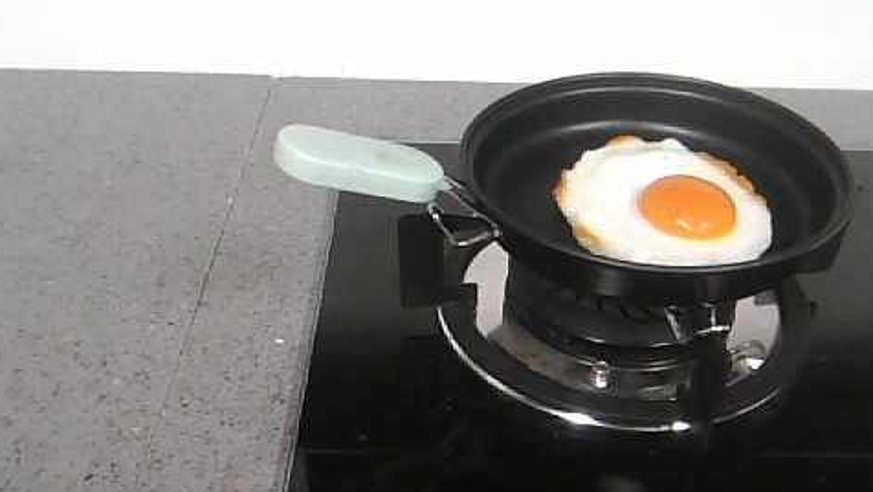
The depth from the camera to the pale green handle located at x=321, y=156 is 32.8 cm.
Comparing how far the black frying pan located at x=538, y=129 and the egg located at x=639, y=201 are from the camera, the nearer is the egg.
